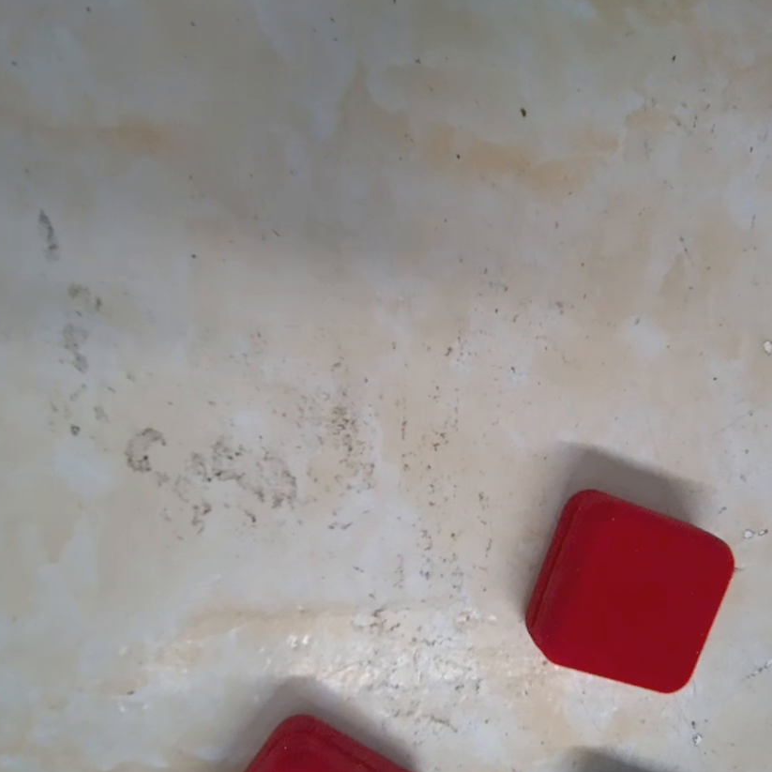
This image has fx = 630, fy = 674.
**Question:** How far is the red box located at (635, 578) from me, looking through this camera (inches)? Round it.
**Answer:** Approximately 8 in.

